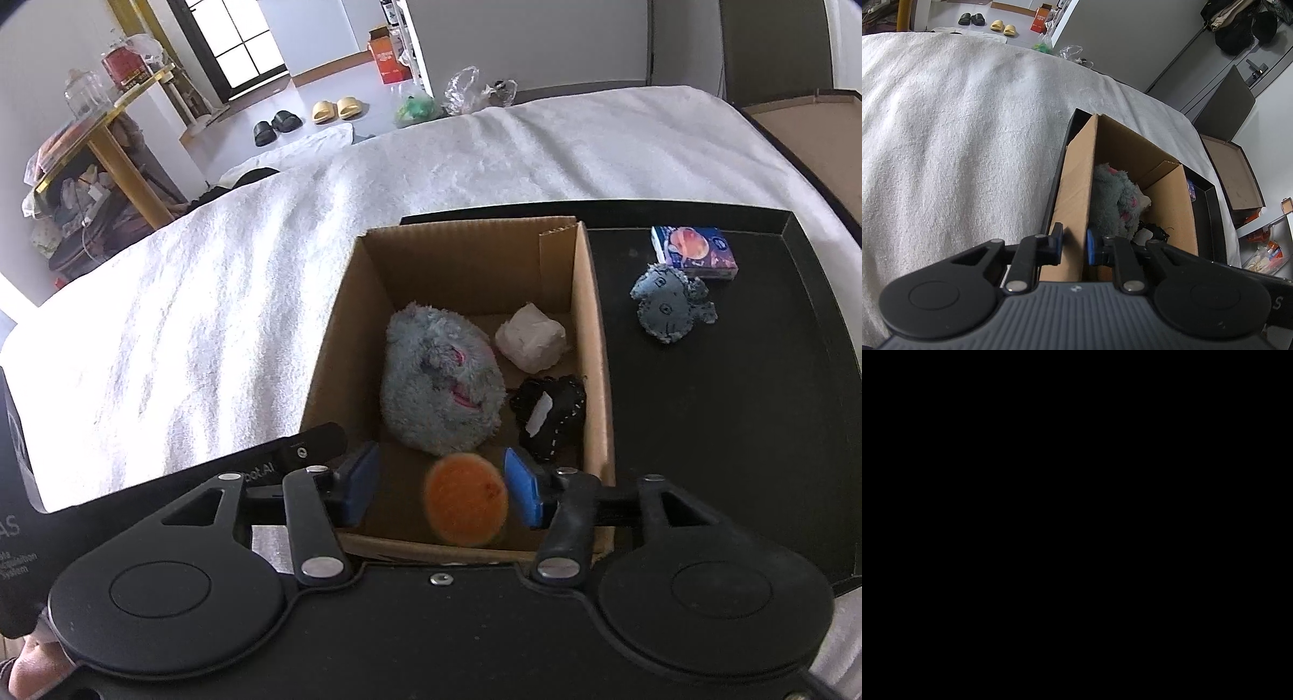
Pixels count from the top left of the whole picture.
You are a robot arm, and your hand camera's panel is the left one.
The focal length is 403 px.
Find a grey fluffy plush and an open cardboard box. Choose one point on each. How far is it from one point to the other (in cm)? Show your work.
Grey fluffy plush: pixel (440, 383), depth ≈ 22.8 cm
Open cardboard box: pixel (473, 243), depth ≈ 25.2 cm
Gap in the image plane ≈ 9.0 cm
Depth gap = 25.2 − 22.8 = 2.4 cm
Total distance = √(gap in the image plane² + depth gap²) = √(9.0² + 2.4²) = 9.3 cm
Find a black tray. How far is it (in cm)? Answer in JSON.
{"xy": [754, 377], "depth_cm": 23.4}
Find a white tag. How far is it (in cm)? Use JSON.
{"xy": [538, 416], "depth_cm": 22.9}
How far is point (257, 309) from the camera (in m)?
0.391
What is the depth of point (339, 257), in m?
0.395
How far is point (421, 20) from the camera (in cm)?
96.9
